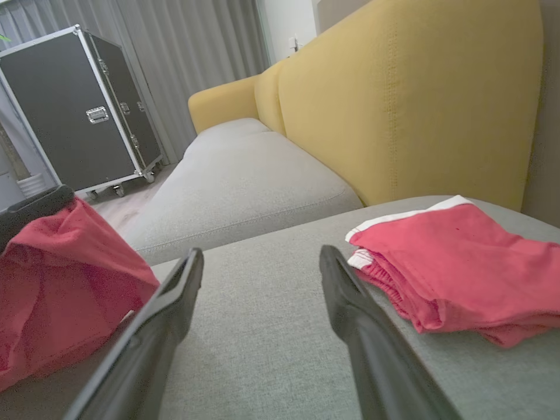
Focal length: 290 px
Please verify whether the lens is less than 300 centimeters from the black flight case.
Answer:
yep
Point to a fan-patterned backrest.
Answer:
not in the image
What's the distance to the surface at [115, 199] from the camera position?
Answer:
~246.1 centimeters
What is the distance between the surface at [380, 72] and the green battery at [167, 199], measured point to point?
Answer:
not in the image
